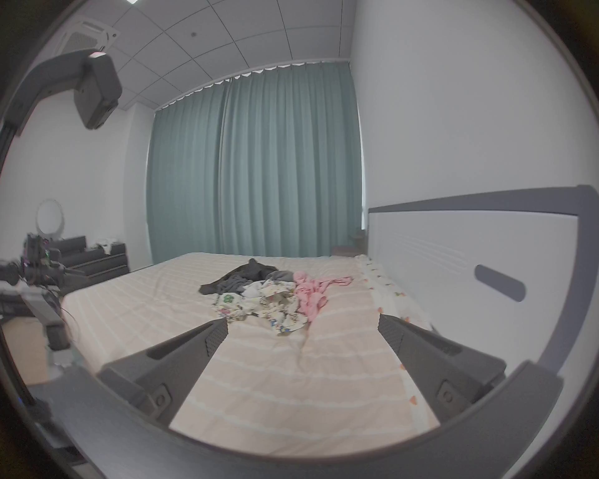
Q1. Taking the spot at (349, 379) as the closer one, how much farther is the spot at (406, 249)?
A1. 1.2 feet.

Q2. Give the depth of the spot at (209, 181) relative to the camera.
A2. 6.1 feet.

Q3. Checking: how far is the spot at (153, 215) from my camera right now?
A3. 6.9 feet.

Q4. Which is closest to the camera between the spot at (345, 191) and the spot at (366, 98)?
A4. The spot at (366, 98).

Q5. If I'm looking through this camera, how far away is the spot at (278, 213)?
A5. 5.9 feet.

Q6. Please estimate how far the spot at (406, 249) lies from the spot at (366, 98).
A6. 4.8 feet.

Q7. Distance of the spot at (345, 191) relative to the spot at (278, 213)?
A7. 2.6 feet.

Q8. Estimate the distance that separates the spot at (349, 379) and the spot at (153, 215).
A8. 10.5 feet.

